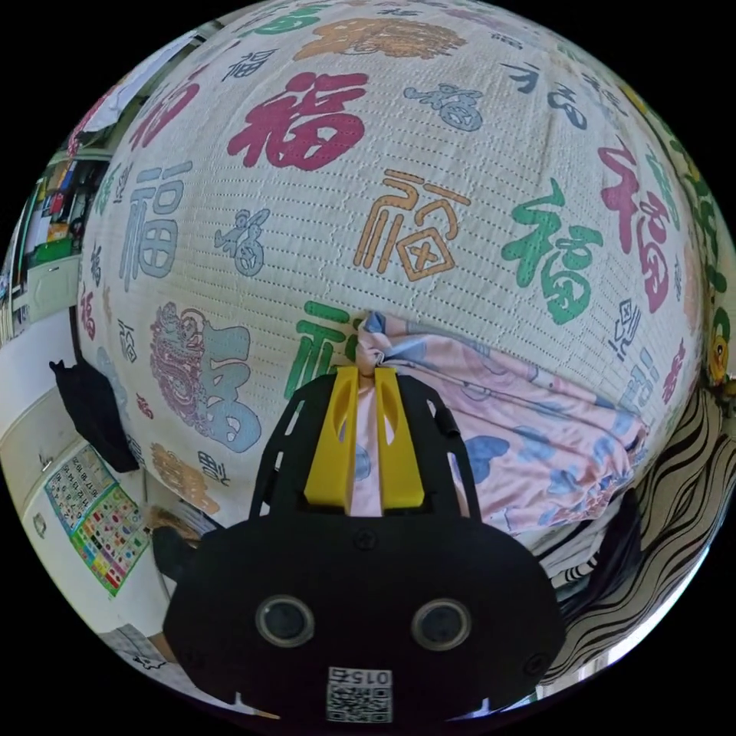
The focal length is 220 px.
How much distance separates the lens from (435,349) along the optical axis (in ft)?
0.488

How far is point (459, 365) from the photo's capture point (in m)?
0.150
